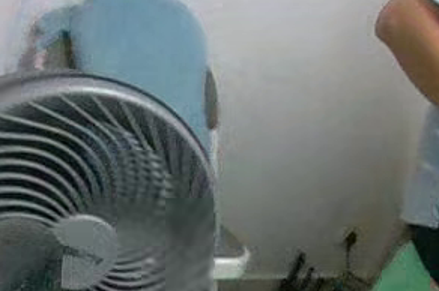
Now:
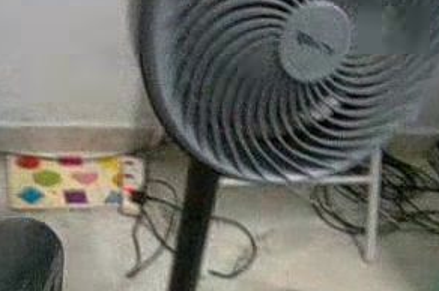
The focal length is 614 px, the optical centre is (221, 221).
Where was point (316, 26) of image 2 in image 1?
[79, 238]
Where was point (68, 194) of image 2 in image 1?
out of view
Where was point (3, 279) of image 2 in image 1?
on the gripper
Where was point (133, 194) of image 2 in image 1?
out of view
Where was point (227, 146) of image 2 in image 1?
out of view
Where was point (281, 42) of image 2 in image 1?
hidden
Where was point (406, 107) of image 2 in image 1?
out of view
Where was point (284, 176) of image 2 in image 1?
out of view
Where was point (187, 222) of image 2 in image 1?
out of view
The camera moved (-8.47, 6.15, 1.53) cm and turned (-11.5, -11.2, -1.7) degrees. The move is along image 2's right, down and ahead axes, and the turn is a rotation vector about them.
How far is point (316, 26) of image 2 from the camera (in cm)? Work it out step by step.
In image 1: (79, 238)
Lens distortion: small
With the camera's turn undone = (79, 238) rotated by (11.5, 11.2, 1.7) degrees = (202, 112)
Disparity in x = 202 − 316 = -114 px
Pixels from centre = 202 − 221 = -19 px
Depth = (focal length × move right − pixels from centre × move ahead) ÷ disparity = (614 × (-8.47) − (-19) × 1.53) ÷ (-114) = (-5200.58 − (-29.07)) ÷ (-114) = -5171.51 ÷ (-114) = 45.4 cm
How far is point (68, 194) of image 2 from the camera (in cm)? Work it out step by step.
In image 1: out of view, so can't triangulate
Depth ≈ 123.6 cm
